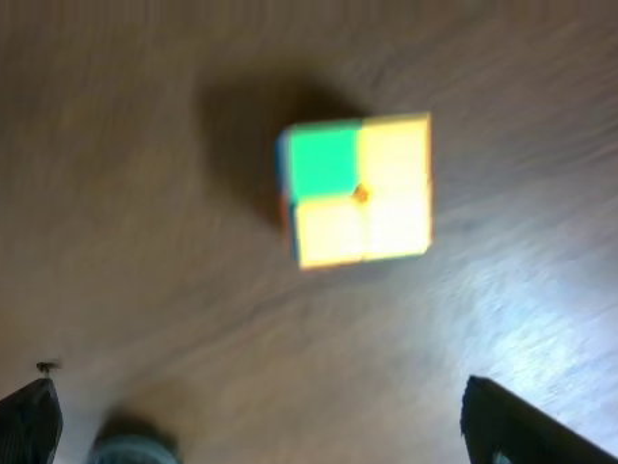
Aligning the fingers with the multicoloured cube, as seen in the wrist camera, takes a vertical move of 3.1 cm up.
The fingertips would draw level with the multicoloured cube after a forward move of 8.2 cm.
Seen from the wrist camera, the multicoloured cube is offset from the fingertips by 3.7 cm to the right.
